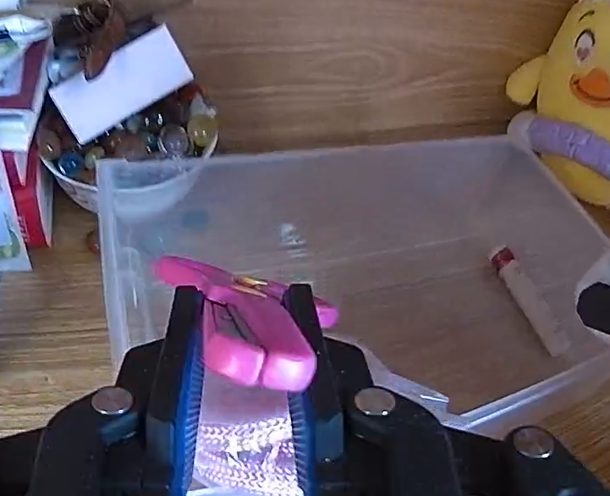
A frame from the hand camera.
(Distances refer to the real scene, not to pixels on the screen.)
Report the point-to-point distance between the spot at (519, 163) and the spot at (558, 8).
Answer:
204 millimeters
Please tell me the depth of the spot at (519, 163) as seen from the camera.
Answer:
310 millimeters
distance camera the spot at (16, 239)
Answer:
251 millimeters
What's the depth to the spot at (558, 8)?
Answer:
396 millimeters
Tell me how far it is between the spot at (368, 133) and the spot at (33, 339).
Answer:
302 millimeters
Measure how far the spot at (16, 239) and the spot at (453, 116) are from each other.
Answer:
371 millimeters
